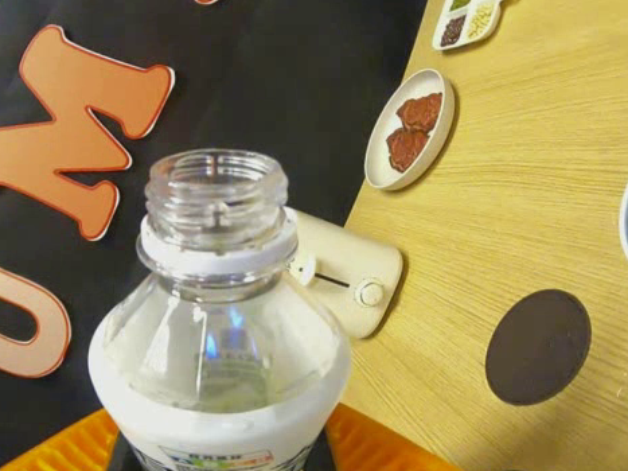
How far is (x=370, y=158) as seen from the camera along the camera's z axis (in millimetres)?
707

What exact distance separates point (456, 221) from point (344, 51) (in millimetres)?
446

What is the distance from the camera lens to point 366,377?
1.486 feet

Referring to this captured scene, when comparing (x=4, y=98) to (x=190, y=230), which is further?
(x=4, y=98)

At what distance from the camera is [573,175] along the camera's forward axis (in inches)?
13.21

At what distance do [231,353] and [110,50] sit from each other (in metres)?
0.73

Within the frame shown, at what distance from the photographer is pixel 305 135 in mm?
722

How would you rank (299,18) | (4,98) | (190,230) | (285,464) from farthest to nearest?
(299,18) > (4,98) > (285,464) > (190,230)

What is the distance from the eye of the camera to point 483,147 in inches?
18.75

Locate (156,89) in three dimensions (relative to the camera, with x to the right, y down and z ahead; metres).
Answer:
(-0.249, -0.274, 0.648)

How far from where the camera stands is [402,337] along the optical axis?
446 mm

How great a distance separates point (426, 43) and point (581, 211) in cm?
54.8

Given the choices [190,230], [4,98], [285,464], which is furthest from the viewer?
[4,98]

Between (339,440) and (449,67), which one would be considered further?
(449,67)

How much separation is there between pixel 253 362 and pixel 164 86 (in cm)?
68.3

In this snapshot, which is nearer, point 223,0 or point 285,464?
point 285,464

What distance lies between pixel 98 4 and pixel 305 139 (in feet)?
1.52

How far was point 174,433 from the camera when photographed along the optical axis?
0.08 meters

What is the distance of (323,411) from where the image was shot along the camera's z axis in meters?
0.09

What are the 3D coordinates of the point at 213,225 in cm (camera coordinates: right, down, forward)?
(-1.8, -0.2, 7.6)

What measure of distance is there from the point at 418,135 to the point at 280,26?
33.5cm

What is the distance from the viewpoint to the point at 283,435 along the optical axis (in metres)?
0.09

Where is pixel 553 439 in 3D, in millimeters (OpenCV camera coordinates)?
(173, 158, 239)
